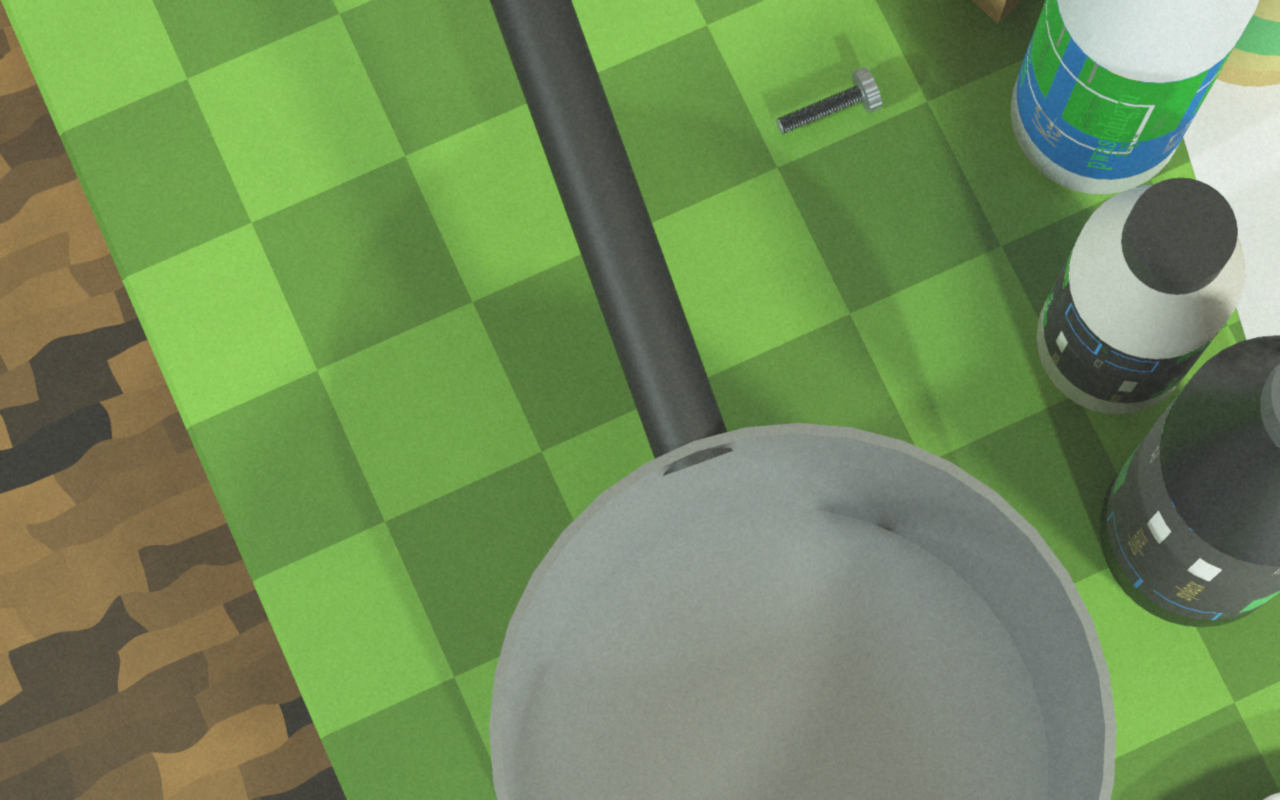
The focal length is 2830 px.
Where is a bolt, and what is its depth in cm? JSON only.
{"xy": [836, 102], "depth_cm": 89.9}
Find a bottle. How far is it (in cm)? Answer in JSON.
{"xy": [1142, 295], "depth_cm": 79.2}
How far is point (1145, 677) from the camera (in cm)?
86.5
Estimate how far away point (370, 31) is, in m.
0.915
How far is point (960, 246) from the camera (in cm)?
89.8
